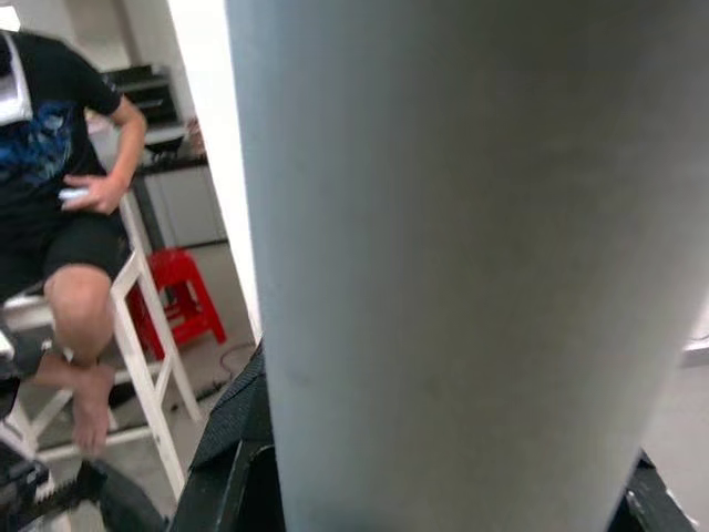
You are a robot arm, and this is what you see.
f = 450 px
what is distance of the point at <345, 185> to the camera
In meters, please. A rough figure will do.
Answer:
0.05
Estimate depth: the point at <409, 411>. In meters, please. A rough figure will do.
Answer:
0.05
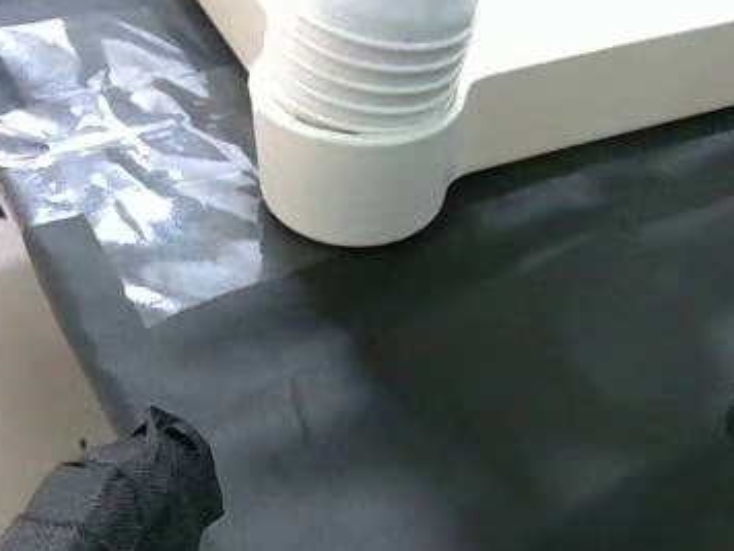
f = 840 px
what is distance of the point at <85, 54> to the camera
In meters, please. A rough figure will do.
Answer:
0.31
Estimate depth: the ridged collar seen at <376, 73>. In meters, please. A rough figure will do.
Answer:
0.21
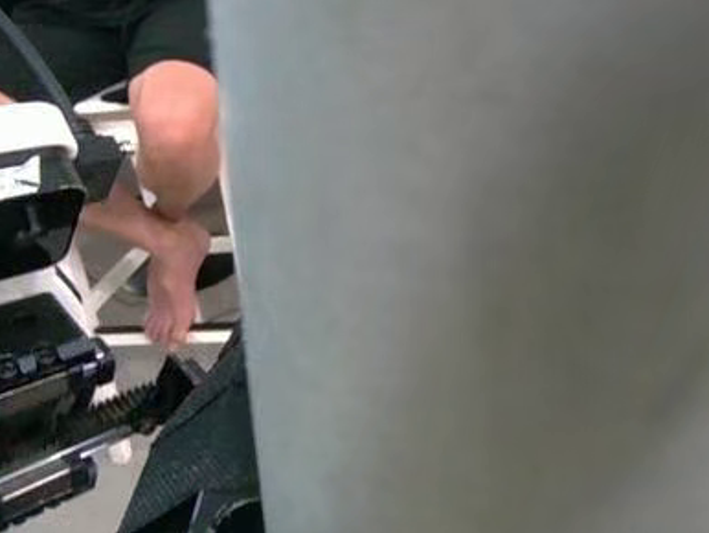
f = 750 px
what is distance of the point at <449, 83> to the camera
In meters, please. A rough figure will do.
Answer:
0.05
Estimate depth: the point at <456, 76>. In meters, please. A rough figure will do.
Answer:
0.05
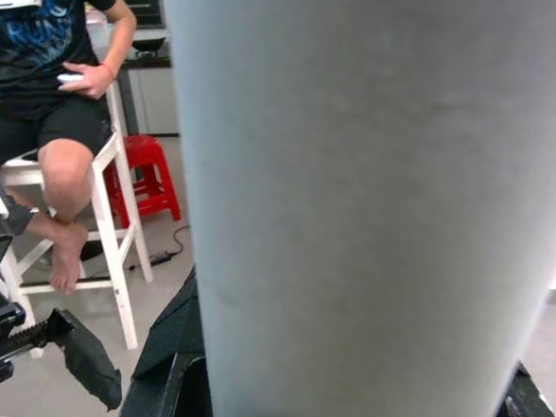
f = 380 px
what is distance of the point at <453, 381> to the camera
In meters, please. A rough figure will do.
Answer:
0.06
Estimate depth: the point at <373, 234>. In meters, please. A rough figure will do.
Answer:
0.05
